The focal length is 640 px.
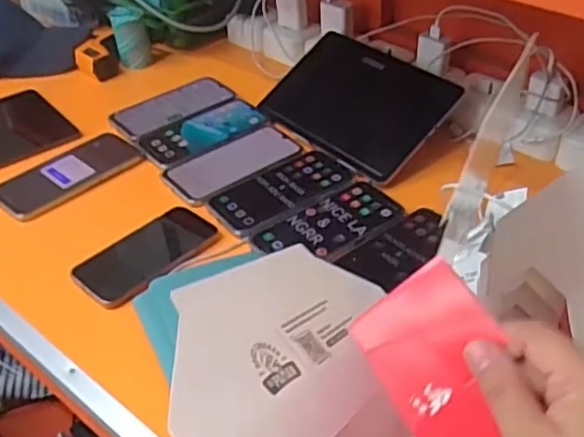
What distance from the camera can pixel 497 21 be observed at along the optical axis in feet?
2.678

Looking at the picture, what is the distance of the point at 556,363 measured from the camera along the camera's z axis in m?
0.276

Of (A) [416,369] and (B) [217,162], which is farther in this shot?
(B) [217,162]

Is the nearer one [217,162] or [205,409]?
[205,409]

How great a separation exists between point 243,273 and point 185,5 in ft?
2.326

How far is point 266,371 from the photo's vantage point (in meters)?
0.381

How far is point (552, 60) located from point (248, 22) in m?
0.492

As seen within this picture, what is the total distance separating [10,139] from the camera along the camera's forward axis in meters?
1.473

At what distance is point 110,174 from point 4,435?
2.390ft

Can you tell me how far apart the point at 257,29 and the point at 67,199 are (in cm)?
43.6

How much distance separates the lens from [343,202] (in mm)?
741

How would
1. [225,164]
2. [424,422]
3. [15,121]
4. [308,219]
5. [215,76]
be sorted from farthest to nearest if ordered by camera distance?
[15,121], [215,76], [225,164], [308,219], [424,422]

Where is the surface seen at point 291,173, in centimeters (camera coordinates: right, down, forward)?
(0.0, -5.6, 79.2)

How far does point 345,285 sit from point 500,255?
0.122 m

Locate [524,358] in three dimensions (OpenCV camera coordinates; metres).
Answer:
(0.106, 0.064, 0.288)

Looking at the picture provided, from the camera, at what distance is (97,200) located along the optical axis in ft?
2.510

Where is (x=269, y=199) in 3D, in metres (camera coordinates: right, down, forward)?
(-0.025, -0.022, 0.752)

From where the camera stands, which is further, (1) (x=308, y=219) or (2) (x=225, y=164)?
(2) (x=225, y=164)

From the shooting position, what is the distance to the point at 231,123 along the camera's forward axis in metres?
0.881

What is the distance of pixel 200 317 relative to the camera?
0.382 metres

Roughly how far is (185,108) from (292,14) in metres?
0.228

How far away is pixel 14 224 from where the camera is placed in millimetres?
741

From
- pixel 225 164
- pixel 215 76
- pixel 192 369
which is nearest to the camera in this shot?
pixel 192 369
